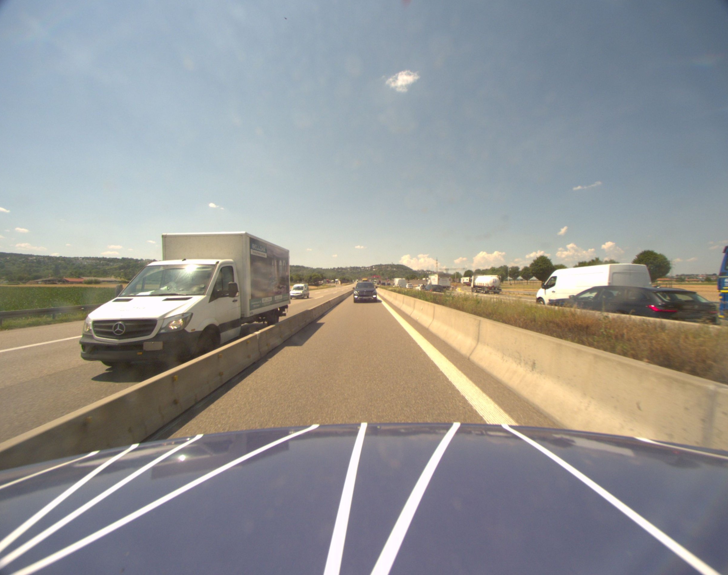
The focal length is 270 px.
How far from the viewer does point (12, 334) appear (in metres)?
11.0

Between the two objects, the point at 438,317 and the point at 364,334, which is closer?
the point at 438,317

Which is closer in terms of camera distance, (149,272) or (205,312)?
(205,312)

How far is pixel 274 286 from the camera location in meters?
9.41

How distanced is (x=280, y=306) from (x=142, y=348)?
5.31m

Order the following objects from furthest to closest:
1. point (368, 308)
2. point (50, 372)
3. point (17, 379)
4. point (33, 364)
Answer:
point (368, 308), point (33, 364), point (50, 372), point (17, 379)

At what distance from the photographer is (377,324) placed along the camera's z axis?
1102 centimetres

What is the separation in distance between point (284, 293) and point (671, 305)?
11.4 meters

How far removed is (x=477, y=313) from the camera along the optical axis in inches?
306

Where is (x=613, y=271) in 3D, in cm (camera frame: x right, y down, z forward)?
(1083, -70, 1194)

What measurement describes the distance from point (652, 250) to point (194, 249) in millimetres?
109372

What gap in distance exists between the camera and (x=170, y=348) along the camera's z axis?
4.83m

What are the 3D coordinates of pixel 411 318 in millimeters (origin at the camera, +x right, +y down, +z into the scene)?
(1995, 1350, 11725)

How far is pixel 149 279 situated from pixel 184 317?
2.01m

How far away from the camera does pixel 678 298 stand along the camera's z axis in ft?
22.1

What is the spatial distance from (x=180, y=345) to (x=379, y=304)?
16.1 m

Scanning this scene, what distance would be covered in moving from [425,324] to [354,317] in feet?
16.1

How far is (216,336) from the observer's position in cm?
601

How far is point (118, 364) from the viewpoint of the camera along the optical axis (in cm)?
477

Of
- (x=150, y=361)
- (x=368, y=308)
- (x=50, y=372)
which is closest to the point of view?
(x=150, y=361)

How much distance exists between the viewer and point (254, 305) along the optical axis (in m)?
7.68

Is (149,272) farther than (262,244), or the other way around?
(262,244)

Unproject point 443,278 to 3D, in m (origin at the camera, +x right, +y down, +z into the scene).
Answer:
(15.31, -1.75, 53.03)
